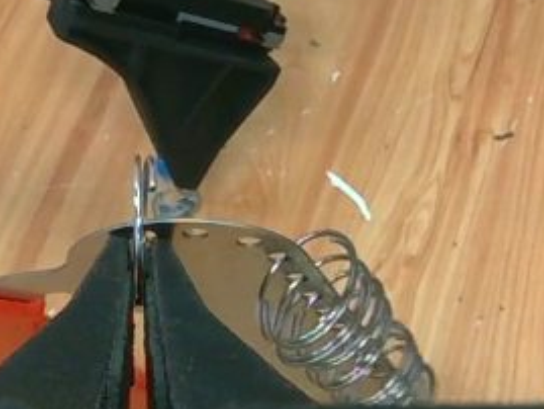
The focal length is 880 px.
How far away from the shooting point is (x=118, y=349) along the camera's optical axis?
0.310 ft

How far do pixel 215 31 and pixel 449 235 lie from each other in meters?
0.151

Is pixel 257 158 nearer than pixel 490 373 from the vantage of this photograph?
No

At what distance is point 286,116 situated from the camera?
469mm

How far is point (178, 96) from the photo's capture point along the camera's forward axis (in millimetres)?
376

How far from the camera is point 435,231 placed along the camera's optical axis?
42.7 centimetres

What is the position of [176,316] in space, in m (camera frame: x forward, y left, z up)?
(0.105, 0.012, -0.013)

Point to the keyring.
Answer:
(332, 322)

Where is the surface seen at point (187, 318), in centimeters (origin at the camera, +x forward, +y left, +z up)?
(10.5, 1.0, -1.3)

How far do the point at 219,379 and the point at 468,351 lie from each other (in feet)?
1.079

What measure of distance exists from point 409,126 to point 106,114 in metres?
0.167

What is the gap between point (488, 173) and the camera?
437 mm

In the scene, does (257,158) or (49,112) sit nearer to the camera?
(257,158)

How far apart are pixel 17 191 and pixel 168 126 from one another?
0.136m

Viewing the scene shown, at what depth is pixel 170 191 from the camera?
0.443 meters

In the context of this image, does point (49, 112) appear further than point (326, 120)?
Yes

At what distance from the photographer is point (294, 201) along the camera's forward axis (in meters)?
0.447

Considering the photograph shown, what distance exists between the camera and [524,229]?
16.57 inches
